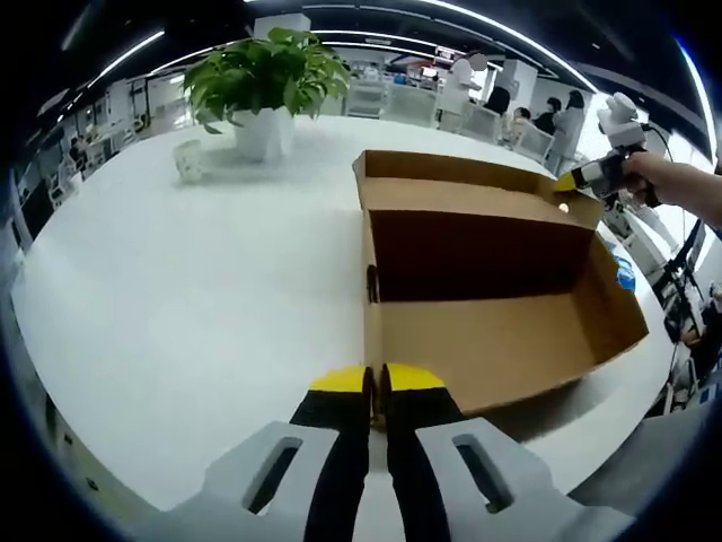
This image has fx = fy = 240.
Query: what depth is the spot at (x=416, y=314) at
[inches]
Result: Close to 8.2 inches.
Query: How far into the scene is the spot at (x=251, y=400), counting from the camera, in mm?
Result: About 154 millimetres.
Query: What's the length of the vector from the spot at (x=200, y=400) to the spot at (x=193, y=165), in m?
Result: I'd say 0.454 metres.
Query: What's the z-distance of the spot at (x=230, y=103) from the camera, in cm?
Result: It's 32.7 centimetres away.
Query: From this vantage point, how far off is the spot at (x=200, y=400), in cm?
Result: That's 14.1 centimetres.
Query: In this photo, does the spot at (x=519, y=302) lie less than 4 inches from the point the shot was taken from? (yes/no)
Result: no
